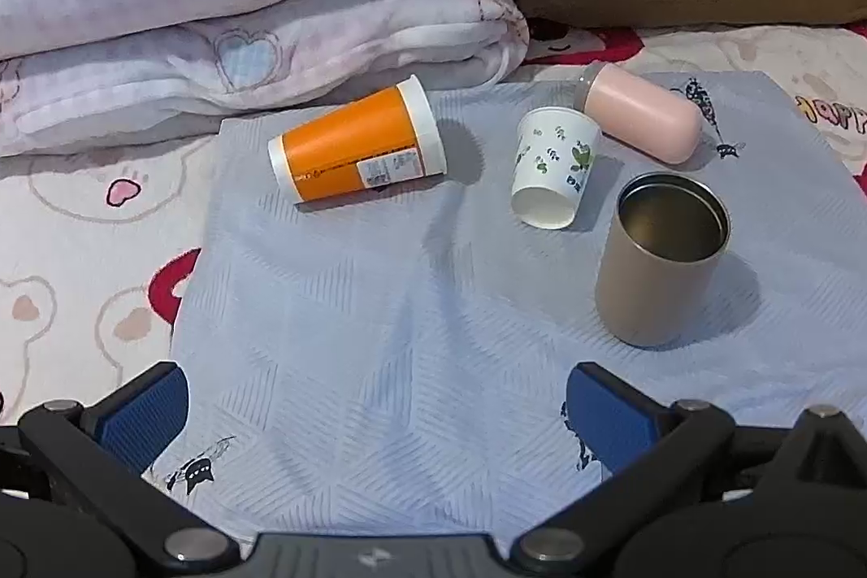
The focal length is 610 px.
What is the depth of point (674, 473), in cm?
7.3
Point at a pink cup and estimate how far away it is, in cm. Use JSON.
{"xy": [643, 104], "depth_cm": 47.5}
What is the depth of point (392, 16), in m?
0.537
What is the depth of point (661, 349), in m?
0.384
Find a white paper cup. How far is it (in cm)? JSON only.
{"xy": [554, 169], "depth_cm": 43.9}
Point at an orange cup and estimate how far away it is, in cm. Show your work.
Pixel: (358, 149)
Edges: (277, 177), (434, 122)
Size in the image = sqrt((434 - 277)^2 + (177 - 122)^2) = 166 px
Physical size ≈ 13.3 cm
Distance from the camera = focal length * physical size / size in the image = 610 * 13.3 / 166 = 48.9 cm
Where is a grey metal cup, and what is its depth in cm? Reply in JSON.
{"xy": [660, 262], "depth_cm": 31.7}
